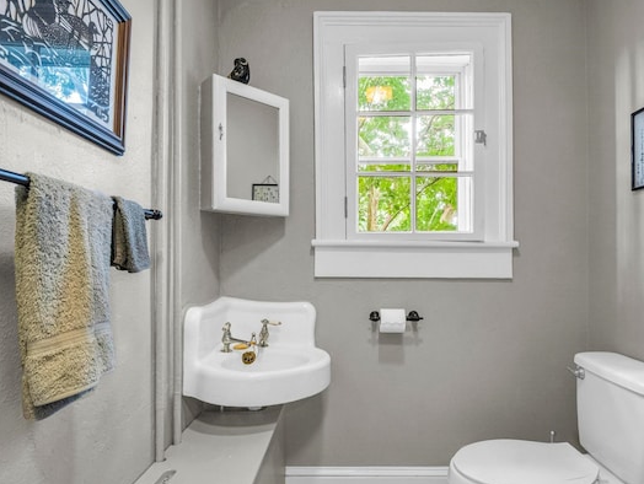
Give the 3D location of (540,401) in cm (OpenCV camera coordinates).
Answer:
(97, 71, 183)

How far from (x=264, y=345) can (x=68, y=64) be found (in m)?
1.16

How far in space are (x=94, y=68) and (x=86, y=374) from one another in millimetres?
690

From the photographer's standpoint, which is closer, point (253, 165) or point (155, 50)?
point (155, 50)

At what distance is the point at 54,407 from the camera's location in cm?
72

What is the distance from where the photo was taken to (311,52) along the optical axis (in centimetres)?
196

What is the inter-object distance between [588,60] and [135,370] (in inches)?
85.4

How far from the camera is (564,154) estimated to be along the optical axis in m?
1.88

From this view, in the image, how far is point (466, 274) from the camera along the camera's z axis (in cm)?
186

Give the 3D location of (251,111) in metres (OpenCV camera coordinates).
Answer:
(-0.28, -0.52, 1.77)

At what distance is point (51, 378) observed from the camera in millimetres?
699

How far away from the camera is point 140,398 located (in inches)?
49.8

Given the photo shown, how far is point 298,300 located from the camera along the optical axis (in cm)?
191

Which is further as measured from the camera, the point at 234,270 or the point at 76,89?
the point at 234,270

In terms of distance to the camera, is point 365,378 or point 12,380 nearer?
point 12,380

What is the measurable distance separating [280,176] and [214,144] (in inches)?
12.1

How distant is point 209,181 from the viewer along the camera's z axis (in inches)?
65.1

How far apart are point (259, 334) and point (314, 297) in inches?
11.3

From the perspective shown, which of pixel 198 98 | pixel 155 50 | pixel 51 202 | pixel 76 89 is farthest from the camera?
pixel 198 98

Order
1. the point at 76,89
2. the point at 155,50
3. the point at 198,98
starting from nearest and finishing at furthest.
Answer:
the point at 76,89, the point at 155,50, the point at 198,98

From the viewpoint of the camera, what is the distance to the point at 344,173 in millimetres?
1944

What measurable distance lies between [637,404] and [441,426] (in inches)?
31.9

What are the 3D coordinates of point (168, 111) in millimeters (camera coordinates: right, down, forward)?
(-490, -420, 1449)
